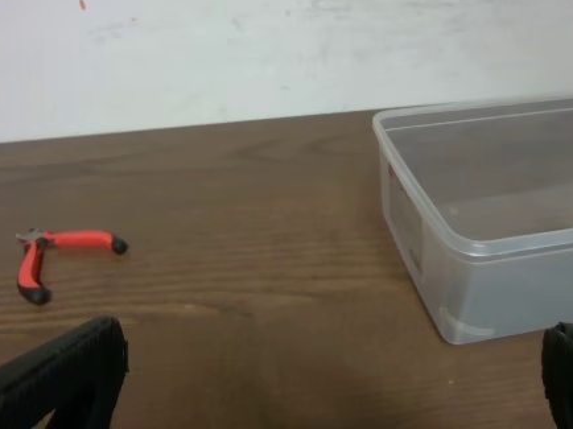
Q: How far are you from the pliers? Measure from the fingertips.
A: The fingertips are 38.8cm from the pliers.
